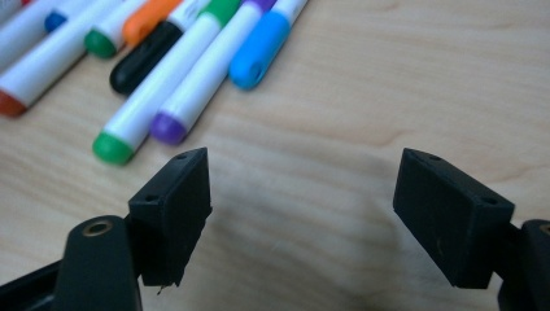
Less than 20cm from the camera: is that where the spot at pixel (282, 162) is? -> Yes
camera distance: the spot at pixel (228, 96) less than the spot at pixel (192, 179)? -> No
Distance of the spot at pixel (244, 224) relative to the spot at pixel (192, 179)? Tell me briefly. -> My estimate is 3.7cm.
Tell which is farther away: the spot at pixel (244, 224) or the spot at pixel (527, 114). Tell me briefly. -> The spot at pixel (527, 114).
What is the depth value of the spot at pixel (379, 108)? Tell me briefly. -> Around 13.6cm.
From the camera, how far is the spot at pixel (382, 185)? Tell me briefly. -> 11.7cm.
